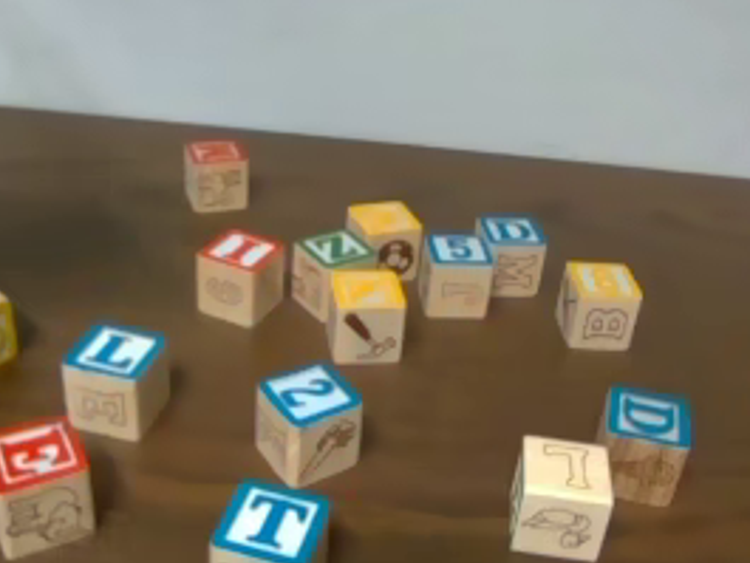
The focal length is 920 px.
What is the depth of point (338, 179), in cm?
56.8
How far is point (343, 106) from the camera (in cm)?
61.4
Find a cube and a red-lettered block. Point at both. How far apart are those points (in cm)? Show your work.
Cube: pixel (267, 555), depth: about 27.2 cm
Red-lettered block: pixel (32, 459), depth: about 29.6 cm
Gap in the image plane: about 8.3 cm
Depth gap = 29.6 - 27.2 = 2.4 cm
Distance = sqrt(gap in the image plane^2 + depth gap^2) = sqrt(8.3^2 + 2.4^2) = 8.6 cm
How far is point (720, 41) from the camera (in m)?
0.59
